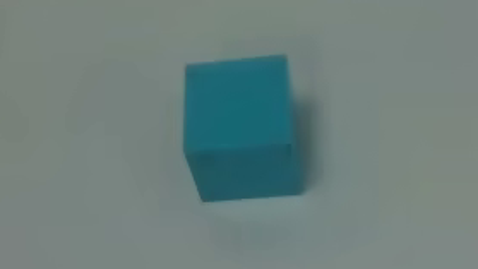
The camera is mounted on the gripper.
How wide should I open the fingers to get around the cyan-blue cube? ~1.6 in
